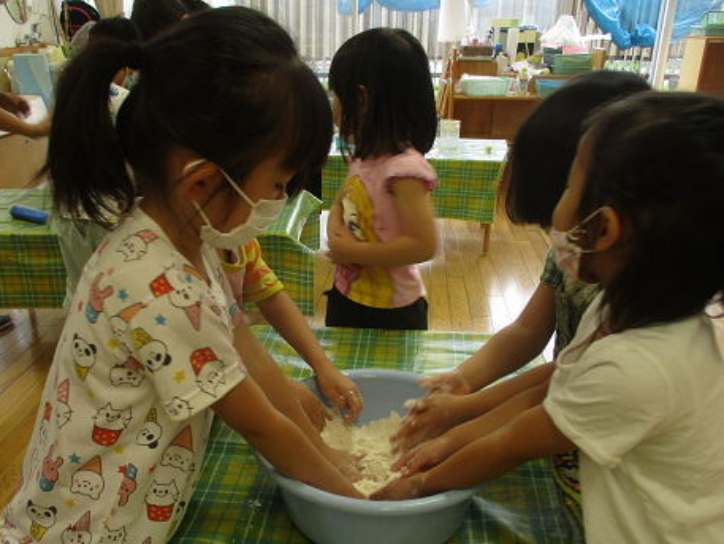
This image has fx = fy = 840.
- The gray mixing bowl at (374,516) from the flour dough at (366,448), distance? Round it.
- My estimate is 33 cm.
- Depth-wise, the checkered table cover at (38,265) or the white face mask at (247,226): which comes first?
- The nearer one is the white face mask.
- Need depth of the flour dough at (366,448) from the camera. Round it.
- 146 cm, roughly.
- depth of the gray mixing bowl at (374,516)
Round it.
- 113 cm from the camera.
